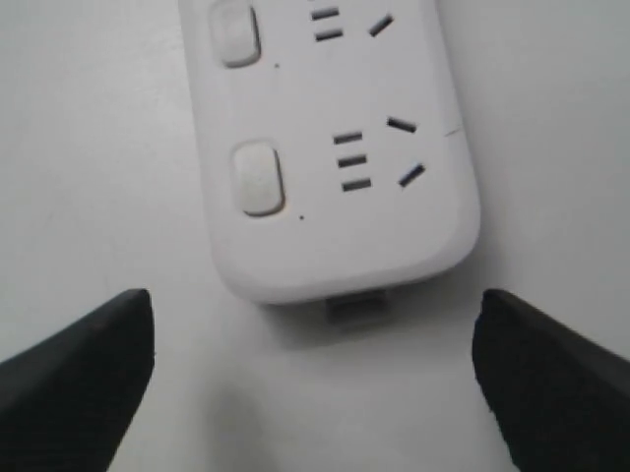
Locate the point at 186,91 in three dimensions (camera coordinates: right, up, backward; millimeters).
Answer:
(-44, 42, -168)

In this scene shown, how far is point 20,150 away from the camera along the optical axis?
171 millimetres

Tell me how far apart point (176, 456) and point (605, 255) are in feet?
0.477

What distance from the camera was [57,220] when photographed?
16.6 cm

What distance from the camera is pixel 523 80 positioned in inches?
6.33

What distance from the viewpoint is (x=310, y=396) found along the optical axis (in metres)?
0.150

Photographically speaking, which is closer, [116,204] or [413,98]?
[413,98]

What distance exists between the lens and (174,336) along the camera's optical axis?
0.156 m

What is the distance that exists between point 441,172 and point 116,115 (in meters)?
0.112

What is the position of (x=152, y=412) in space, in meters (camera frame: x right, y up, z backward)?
(-0.050, -0.062, -0.153)

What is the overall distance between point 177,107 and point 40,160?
5.1 cm

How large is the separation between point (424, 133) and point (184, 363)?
102mm

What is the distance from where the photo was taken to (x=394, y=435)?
146 millimetres

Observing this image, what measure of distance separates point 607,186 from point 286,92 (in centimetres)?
10.4

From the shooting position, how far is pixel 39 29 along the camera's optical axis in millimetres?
178

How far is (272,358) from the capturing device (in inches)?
6.00

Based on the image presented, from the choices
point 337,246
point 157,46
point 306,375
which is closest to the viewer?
point 337,246

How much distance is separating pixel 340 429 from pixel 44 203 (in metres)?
0.123

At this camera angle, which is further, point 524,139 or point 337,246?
point 524,139

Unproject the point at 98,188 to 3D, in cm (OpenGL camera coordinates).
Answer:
(-7.3, 0.9, -16.5)

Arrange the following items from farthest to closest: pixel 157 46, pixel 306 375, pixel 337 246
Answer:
1. pixel 157 46
2. pixel 306 375
3. pixel 337 246

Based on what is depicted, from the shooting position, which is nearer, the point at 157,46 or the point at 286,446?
the point at 286,446

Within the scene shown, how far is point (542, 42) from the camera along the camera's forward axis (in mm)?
162
